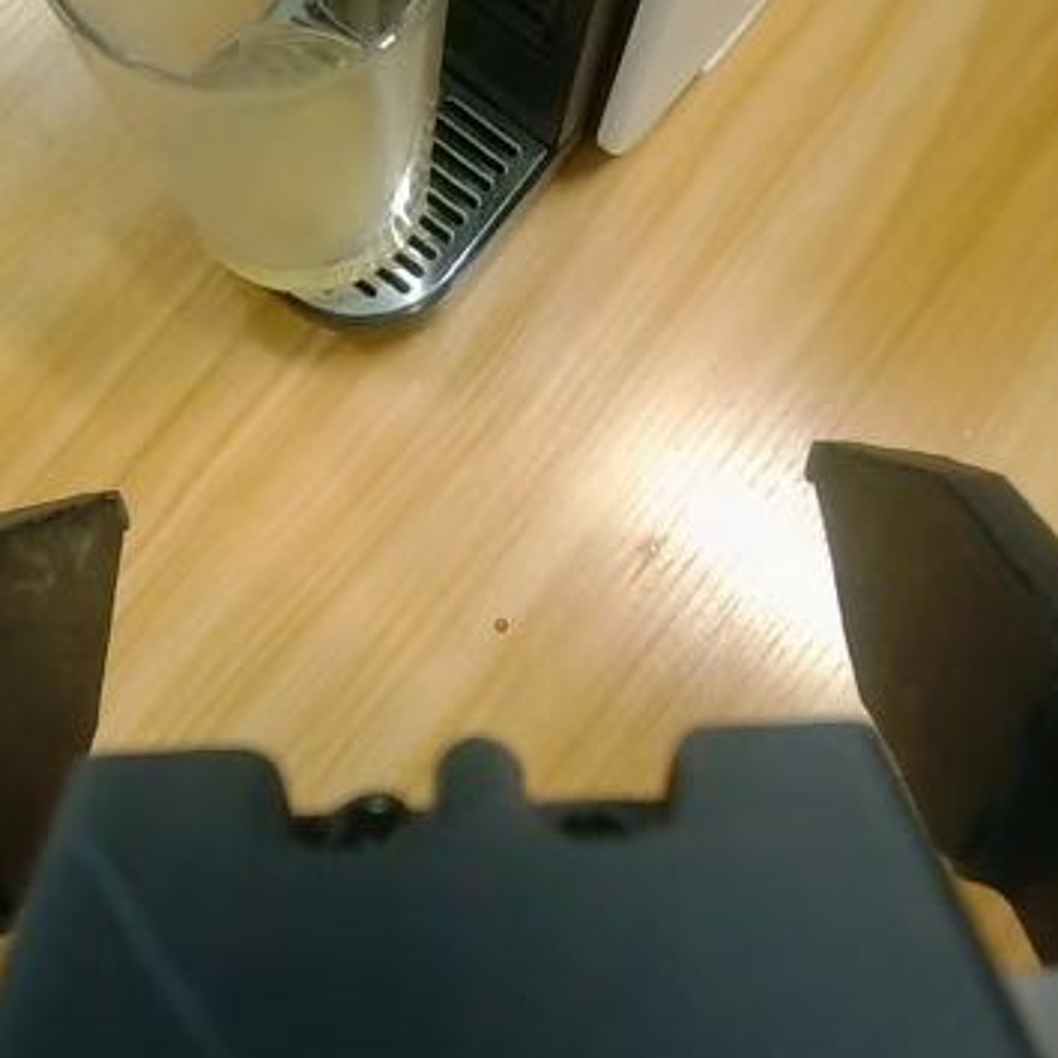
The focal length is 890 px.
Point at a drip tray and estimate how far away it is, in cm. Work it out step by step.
Pixel: (485, 162)
Edges: (357, 323), (500, 117)
Apparent span = sqrt((500 - 357)^2 + (323 - 117)^2) = 251 px
Physical span: about 6.8 cm
Distance from the camera = focal length * physical span / apparent span = 890 * 6.8 / 251 = 24.1 cm
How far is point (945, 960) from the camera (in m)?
0.04
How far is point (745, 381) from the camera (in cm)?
25.7
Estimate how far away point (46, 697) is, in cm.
9.8
